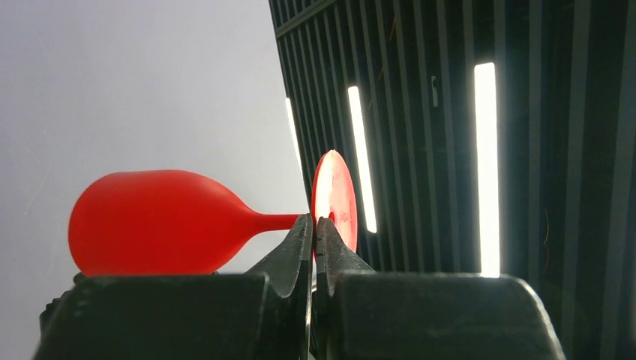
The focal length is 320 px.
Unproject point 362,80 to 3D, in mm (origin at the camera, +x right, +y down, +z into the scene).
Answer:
(319, -714, 2309)

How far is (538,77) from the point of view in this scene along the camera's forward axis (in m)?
1.39

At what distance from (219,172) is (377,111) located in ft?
5.45

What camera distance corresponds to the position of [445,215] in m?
2.05

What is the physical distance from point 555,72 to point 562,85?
6.2 cm

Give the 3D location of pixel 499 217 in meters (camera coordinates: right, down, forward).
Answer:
(0.949, 0.195, 1.685)

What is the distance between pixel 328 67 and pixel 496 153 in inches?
59.56

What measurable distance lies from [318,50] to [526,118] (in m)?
1.67

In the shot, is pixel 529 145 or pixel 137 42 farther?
pixel 529 145

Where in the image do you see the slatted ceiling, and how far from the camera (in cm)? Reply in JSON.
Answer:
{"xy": [450, 150], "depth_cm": 187.8}

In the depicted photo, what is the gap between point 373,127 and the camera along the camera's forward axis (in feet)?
7.73

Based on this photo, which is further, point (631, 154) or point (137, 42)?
point (631, 154)

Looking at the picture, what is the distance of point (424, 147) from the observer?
202.2 cm

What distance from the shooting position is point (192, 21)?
0.76 metres

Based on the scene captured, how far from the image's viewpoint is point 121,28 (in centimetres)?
68.6

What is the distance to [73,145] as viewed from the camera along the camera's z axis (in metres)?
0.66

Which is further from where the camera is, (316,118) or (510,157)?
(316,118)

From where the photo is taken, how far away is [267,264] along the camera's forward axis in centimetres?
8.7
